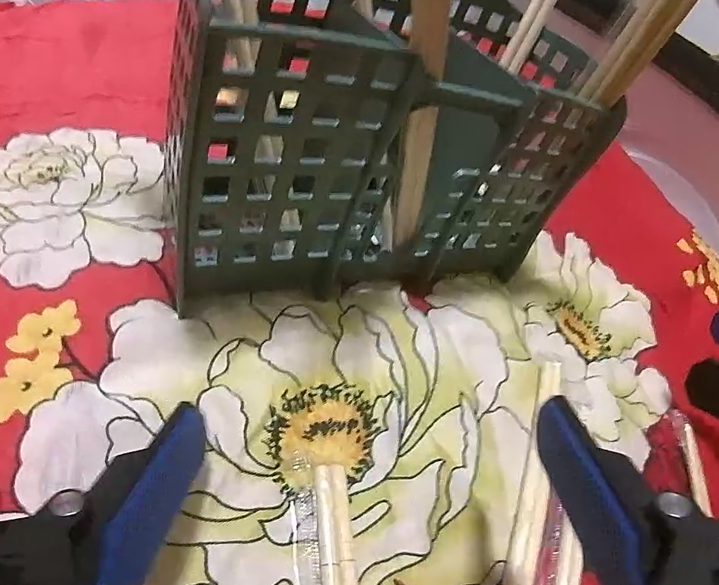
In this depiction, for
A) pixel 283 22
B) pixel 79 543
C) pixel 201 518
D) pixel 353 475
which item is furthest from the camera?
pixel 283 22

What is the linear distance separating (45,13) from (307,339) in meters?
0.42

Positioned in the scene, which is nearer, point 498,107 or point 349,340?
point 498,107

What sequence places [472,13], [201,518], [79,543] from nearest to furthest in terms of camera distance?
[79,543]
[201,518]
[472,13]

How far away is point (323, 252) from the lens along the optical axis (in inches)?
6.95

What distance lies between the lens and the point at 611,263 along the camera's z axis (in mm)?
276

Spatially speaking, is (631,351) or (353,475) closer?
(353,475)

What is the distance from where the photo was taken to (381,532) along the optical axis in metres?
0.13

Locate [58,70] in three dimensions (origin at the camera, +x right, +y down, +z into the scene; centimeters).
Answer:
(-20.4, -14.9, 24.2)

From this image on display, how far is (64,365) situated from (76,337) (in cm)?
1.2

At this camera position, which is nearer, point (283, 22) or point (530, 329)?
point (283, 22)

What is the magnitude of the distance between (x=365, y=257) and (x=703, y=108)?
0.46 meters

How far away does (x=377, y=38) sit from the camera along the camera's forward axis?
137mm

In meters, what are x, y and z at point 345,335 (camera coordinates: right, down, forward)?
(-0.005, 0.016, 0.175)

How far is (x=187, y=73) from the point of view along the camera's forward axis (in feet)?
0.37

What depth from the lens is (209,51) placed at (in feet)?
0.32

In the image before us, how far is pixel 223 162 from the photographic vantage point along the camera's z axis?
12.7 cm

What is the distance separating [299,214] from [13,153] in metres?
0.16

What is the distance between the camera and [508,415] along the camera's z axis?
17.4cm

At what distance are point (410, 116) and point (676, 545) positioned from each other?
13.6cm

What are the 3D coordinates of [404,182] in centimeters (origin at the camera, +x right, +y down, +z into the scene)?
(1.7, -4.0, 16.8)

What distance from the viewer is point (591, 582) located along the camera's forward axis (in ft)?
0.43

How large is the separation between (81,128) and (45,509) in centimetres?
20.8
